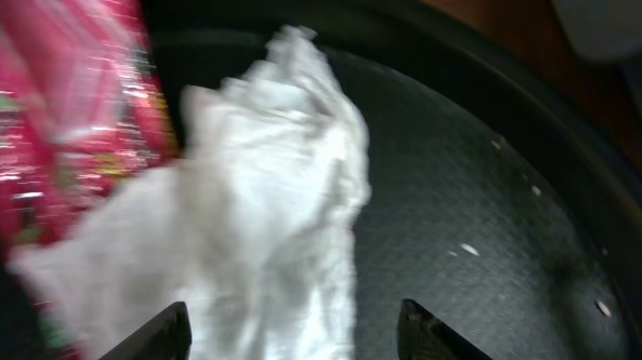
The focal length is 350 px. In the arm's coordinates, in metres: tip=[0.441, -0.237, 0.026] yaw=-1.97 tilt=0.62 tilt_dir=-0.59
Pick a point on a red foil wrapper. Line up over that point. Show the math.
Red foil wrapper: at (59, 130)
Going straight down, the gripper lands at: (284, 306)
Gap right in the picture ≈ -0.069 m
Gap up in the picture ≈ 0.052 m
Picture right, in the arm's axes = (cos(yaw), sin(yaw)) = (cos(-1.97), sin(-1.97)) = (-0.389, -0.921)
Picture up, in the arm's axes = (-sin(yaw), cos(yaw)) = (0.921, -0.389)
Move = gap right × picture right + gap up × picture up = -0.069 × (-0.389, -0.921) + 0.052 × (0.921, -0.389) = (0.075, 0.043) m
Target = tip + move = (0.441, -0.237) + (0.075, 0.043) = (0.516, -0.194) m
Length of the move = √(0.075² + 0.043²) = 0.086 m
Lined up already (within 0.02 m)? 0.086 ≥ 0.02, so no
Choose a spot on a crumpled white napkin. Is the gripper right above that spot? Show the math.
Crumpled white napkin: at (264, 217)
Going straight down, the gripper lands at: (284, 306)
Gap right in the picture ≈ -0.008 m
Gap up in the picture ≈ 0.028 m
Picture right, in the arm's axes = (cos(yaw), sin(yaw)) = (cos(-1.97), sin(-1.97)) = (-0.389, -0.921)
Picture up, in the arm's axes = (-sin(yaw), cos(yaw)) = (0.921, -0.389)
Move = gap right × picture right + gap up × picture up = -0.008 × (-0.389, -0.921) + 0.028 × (0.921, -0.389) = (0.029, -0.004) m
Target = tip + move = (0.441, -0.237) + (0.029, -0.004) = (0.470, -0.241) m
Length of the move = √(0.029² + (-0.004)²) = 0.029 m
Lined up (within 0.02 m)? 0.029 ≥ 0.02, so no
